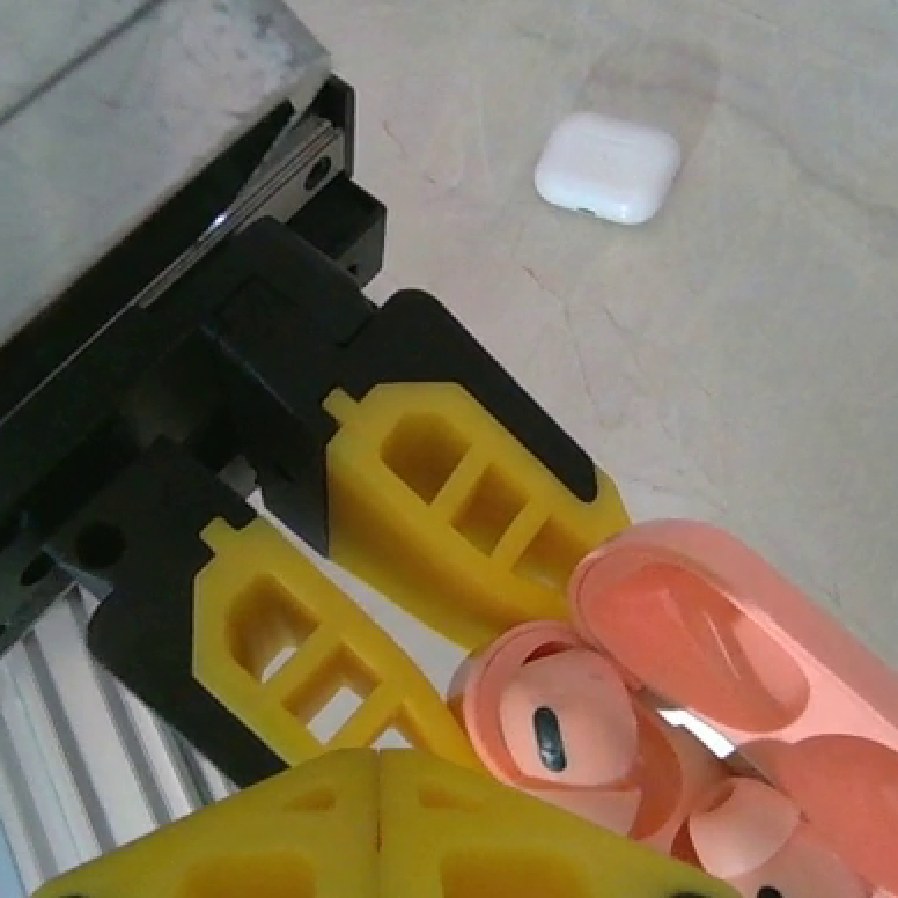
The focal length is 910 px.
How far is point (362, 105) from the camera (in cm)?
46.5
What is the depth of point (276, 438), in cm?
12.5
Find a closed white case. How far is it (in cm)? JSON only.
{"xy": [609, 165], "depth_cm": 39.9}
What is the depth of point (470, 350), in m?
0.120
